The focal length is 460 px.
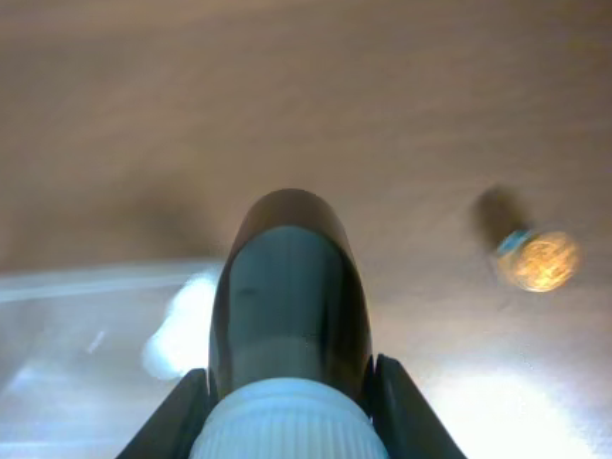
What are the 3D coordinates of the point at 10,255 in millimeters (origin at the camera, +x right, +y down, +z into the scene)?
(-293, 26, 430)

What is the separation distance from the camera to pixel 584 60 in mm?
409

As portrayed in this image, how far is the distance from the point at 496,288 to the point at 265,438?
388 mm

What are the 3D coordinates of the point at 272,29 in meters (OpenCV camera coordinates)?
(-0.031, -0.185, 0.419)

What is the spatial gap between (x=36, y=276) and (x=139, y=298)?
108 mm

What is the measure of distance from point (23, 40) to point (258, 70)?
24.0 centimetres

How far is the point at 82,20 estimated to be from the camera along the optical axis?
42.6 cm

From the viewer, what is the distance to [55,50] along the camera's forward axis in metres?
0.43

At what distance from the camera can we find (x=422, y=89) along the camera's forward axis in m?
0.41

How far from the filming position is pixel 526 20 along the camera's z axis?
0.41 metres

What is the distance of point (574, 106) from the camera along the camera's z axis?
1.343ft

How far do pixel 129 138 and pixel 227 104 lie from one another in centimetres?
10.0

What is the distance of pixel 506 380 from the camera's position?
0.41 m

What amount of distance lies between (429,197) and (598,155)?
0.14m

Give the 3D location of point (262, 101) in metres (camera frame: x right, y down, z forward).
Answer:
(-0.040, -0.118, 0.419)

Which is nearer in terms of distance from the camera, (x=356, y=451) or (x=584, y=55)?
(x=356, y=451)

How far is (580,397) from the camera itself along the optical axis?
1.357 ft

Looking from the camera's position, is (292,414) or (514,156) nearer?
(292,414)

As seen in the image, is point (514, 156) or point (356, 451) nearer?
point (356, 451)

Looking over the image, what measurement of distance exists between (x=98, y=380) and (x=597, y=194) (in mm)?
480

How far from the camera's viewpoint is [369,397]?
0.281 ft
